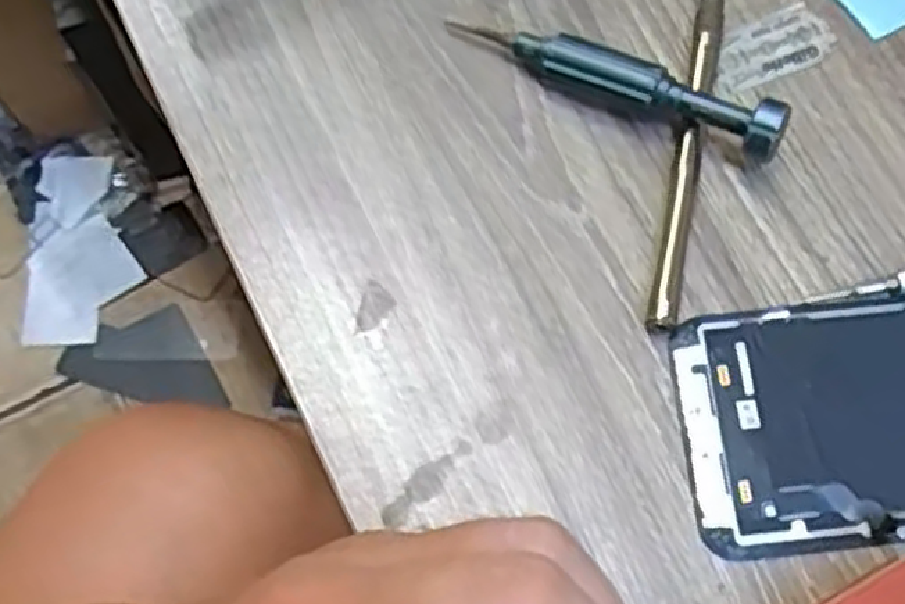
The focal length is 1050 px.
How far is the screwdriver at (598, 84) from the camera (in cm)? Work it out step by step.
Edge pixels: (448, 28), (784, 136)
True size across the line of sight ≈ 10.4 cm
Apparent size = √((784 - 448)² + (136 - 28)²) = 353 px
Depth = focal length × true size / apparent size = 1050 × 10.4 / 353 = 30.9 cm
